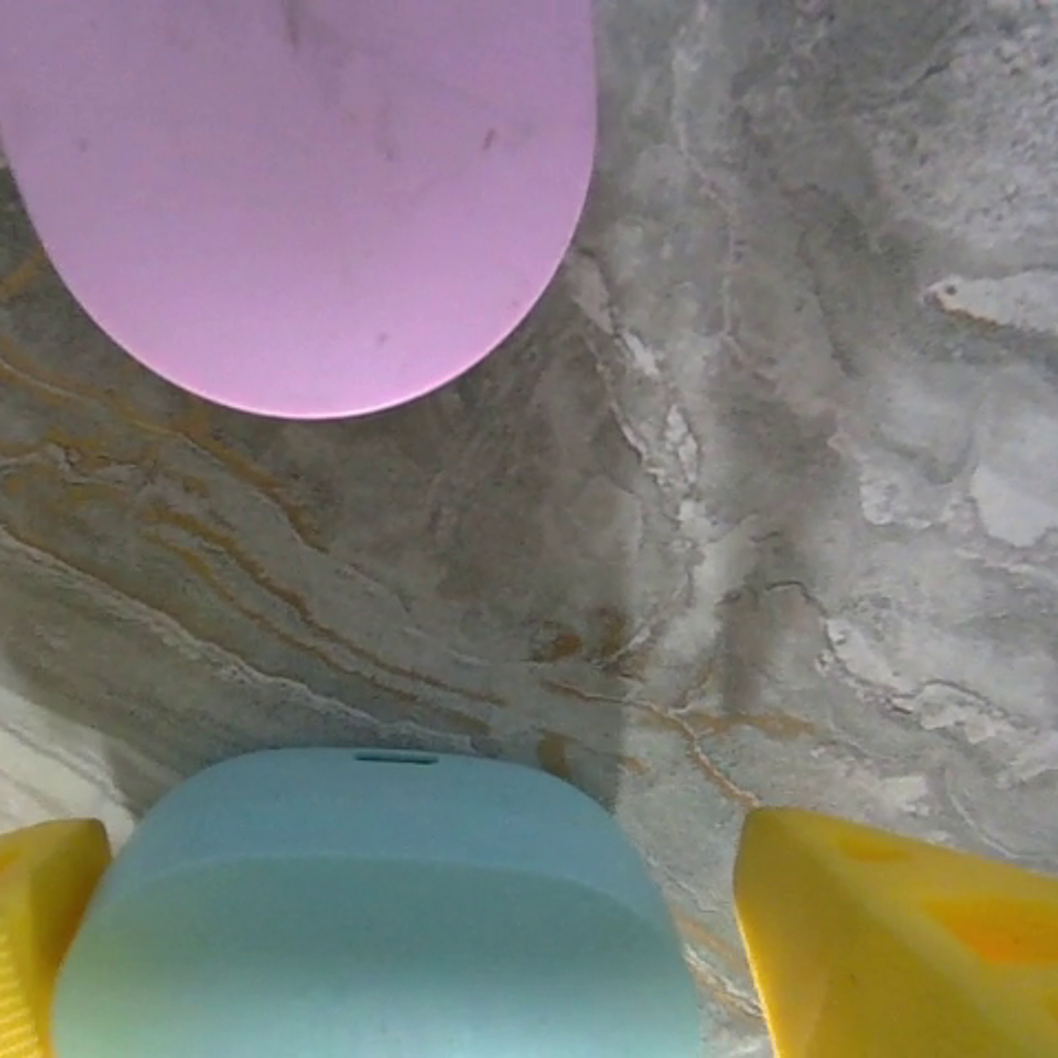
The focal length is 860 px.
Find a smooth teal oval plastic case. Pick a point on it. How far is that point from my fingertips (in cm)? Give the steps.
Where the fingertips would meet: pixel (427, 856), depth ≈ 9.3 cm
Smooth teal oval plastic case: pixel (314, 902), depth ≈ 7.2 cm
Ahead = object depth - fingertip depth = 7.2 - 9.3 = -2.1 cm
Right of the fingertips ≈ -1.0 cm
Down from the fingertips ≈ -0.4 cm
Straight-line distance = sqrt(ahead^2 + right^2 + down^2) = sqrt((-2.1)^2 + (-1.0)^2 + (-0.4)^2) = 2.4 cm
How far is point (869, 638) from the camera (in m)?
0.093
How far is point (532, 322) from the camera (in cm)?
8.4
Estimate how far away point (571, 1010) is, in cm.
7.3
